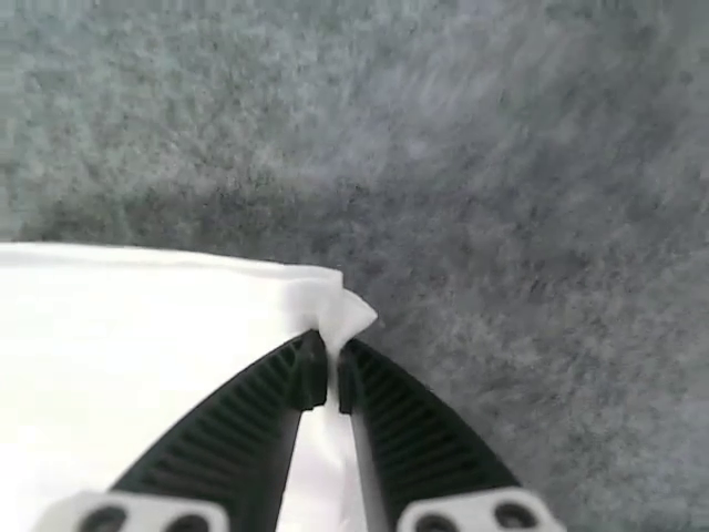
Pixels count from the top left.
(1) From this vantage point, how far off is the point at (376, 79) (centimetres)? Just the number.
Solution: 14.5
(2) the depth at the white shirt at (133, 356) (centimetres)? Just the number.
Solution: 15.1
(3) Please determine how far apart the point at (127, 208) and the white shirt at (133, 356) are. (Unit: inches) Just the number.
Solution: 1.7
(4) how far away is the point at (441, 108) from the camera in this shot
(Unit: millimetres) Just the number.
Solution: 148
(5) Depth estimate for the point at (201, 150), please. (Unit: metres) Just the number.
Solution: 0.148
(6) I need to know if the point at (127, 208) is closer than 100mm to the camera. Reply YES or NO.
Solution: NO.
